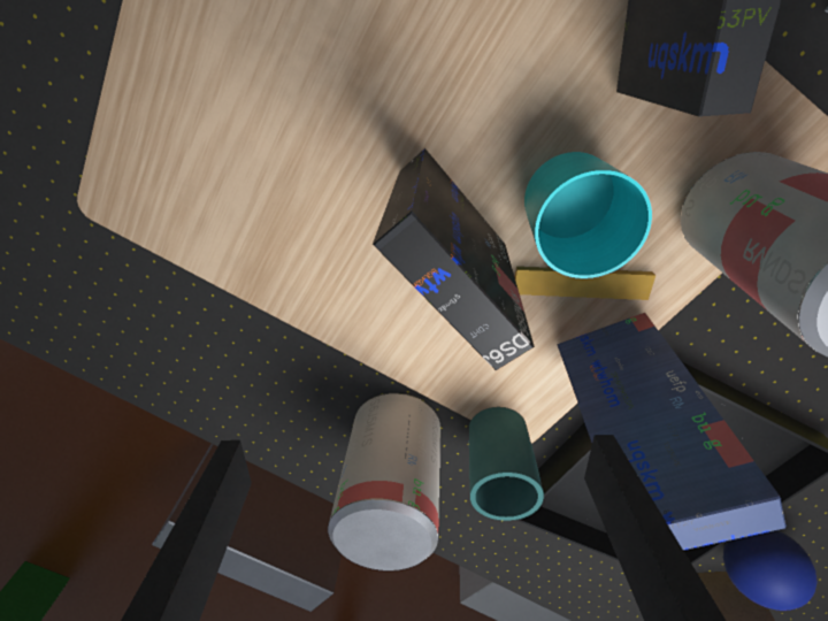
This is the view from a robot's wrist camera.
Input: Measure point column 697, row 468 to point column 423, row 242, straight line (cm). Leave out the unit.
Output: 17.2
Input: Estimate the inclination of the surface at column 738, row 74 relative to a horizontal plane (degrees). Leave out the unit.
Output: 0
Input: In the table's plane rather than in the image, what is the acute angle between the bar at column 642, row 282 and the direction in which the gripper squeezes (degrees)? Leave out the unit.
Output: 1
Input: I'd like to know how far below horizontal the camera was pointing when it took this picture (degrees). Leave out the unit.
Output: 59
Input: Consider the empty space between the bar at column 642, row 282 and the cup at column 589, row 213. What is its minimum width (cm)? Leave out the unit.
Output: 2.1
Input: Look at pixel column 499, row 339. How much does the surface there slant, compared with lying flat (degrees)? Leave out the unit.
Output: 0
